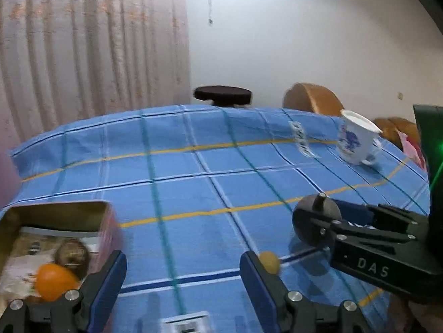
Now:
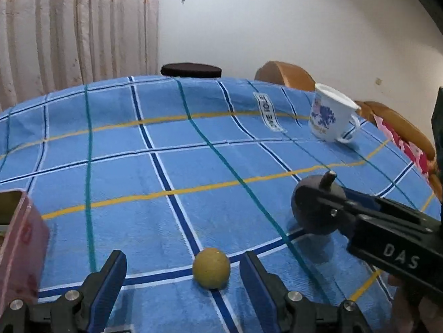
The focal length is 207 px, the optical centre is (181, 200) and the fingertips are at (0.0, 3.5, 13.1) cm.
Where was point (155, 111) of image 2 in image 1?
[207, 139]
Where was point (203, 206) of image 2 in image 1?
[255, 221]
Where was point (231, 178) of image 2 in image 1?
[275, 199]
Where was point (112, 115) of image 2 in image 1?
[167, 140]
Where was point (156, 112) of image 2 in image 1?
[207, 139]
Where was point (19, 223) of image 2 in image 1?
[109, 229]
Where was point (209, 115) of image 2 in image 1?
[252, 142]
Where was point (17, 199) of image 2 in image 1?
[102, 209]
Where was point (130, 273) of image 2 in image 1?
[201, 272]
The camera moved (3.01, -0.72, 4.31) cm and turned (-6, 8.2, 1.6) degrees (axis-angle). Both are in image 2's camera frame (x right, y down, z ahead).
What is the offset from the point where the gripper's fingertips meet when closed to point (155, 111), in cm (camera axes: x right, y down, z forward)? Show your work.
In image 1: (207, 139)
Lens distortion: small
Without the rotation = (207, 139) rotated by (6, -8.2, -1.6) degrees = (176, 115)
Disparity in x = 176 - 155 = 21 px
Pixels from centre = 176 - 181 = -5 px
Depth = (focal length * move right - pixels from centre * move ahead) / disparity = (207 * 3.01 - (-5) * 4.31) / 21 = (623.07 - (-21.55)) / 21 = 644.62 / 21 = 30.7 cm
Right of the camera: about -4.1 cm
Down from the camera: about -14.1 cm
Offset = (right, down, depth) - fingertips = (-4.1, -14.1, 30.7) - (0.0, 3.5, 13.1) = (-4.1, -17.6, 17.6) cm
Would closing now pinch that exact spot? no
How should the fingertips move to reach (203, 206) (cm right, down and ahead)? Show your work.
In image 1: (255, 221)
Lens distortion: too large to triangulate
Depth by eye: about 18.4 cm
Right of the camera = (x - centre x) * depth / focal length = (203 - 181) * 18.4 / 207 = 2.0 cm
Down from the camera = (y - centre y) * depth / focal length = (206 - 200) * 18.4 / 207 = 0.5 cm
Offset = (right, down, depth) - fingertips = (2.0, 0.5, 18.4) - (0.0, 3.5, 13.1) = (2.0, -3.0, 5.3) cm
Would closing now pinch that exact spot? no
